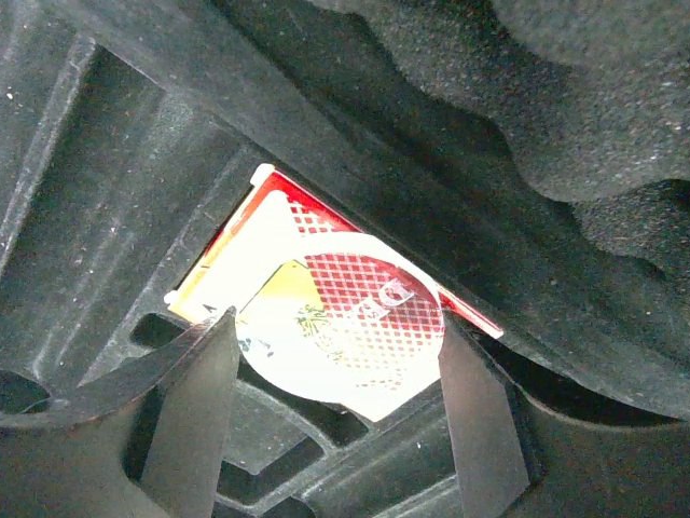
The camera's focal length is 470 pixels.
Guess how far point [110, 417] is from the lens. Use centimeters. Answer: approx. 6.7 centimeters
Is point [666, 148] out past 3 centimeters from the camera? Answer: yes
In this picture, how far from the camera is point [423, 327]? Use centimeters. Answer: approx. 14.9 centimeters
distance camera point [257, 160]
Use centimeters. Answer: approx. 12.5 centimeters
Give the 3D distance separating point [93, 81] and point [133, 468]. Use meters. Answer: approx. 0.094 meters
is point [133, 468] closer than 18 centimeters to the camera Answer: yes
